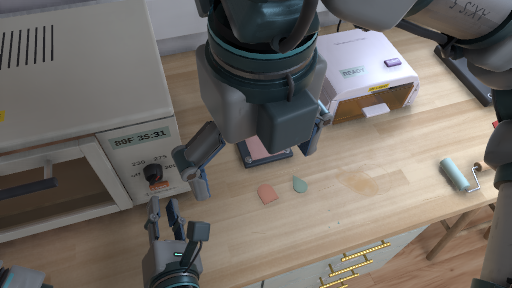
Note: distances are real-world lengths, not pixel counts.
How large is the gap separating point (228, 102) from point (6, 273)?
0.313 metres

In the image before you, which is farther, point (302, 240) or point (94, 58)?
point (302, 240)

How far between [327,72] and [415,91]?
22.4 cm

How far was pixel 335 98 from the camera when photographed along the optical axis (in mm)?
729

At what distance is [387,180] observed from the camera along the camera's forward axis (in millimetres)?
732

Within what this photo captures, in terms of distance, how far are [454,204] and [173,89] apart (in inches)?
26.55

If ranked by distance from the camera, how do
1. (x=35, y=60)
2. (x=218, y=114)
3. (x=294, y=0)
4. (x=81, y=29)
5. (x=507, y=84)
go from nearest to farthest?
(x=294, y=0) → (x=218, y=114) → (x=507, y=84) → (x=35, y=60) → (x=81, y=29)

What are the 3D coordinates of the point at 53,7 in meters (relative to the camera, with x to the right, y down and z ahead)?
(-0.428, -0.288, 0.737)

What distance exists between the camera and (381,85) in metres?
0.744

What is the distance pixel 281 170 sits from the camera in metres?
0.736

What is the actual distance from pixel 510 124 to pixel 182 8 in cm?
70.3

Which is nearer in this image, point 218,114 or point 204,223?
point 218,114

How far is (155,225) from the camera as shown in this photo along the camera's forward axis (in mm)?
533

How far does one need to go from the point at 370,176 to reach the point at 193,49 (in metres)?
0.566

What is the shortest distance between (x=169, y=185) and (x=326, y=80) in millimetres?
392

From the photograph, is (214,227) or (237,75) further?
(214,227)

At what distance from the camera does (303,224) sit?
669mm

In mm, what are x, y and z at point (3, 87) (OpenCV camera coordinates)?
(-357, -80, 493)

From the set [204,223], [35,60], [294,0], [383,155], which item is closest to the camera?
[294,0]

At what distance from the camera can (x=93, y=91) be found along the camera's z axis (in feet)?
1.623

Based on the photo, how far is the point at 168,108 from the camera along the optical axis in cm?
48.3

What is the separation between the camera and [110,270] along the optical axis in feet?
1.991

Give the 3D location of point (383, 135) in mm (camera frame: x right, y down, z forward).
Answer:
(293, -20, 800)
